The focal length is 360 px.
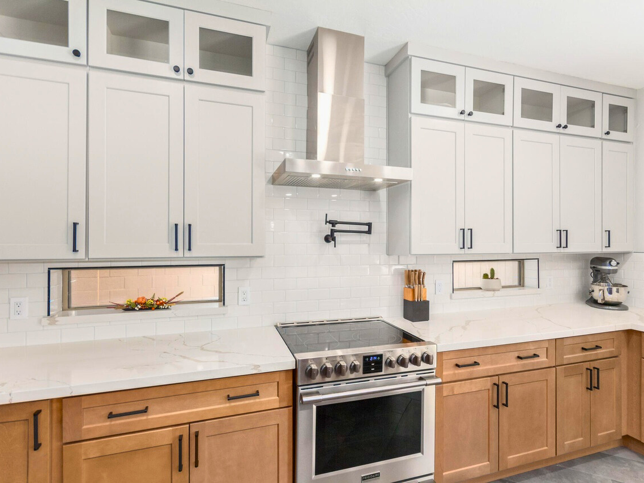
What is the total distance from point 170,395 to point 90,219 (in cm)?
91

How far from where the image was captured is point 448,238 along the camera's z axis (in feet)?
7.98

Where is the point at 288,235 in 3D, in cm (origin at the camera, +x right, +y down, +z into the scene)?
(-23, -4, 242)

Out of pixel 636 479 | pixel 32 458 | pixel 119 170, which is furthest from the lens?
pixel 636 479

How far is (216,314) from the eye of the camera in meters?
2.25

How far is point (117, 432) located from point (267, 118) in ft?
6.17

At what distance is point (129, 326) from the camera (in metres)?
2.10

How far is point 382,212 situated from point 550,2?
1.51 metres

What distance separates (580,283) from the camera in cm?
323

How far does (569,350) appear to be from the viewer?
2.31 m

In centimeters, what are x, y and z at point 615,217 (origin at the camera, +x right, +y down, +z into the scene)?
(242, -20, 294)

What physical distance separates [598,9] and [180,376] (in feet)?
9.40

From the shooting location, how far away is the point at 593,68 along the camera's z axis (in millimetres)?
2673

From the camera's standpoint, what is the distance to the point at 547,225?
271 centimetres

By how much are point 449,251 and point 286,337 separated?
122cm

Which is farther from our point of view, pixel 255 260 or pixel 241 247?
pixel 255 260

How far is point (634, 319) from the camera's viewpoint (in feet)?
8.30

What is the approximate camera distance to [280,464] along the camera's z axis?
1.74 m

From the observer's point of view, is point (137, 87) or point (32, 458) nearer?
point (32, 458)

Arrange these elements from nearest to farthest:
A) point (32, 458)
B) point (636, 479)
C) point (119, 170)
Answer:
point (32, 458) → point (119, 170) → point (636, 479)

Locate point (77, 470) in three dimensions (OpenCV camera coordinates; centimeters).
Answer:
(-99, 93, 148)

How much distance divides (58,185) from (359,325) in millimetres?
1846
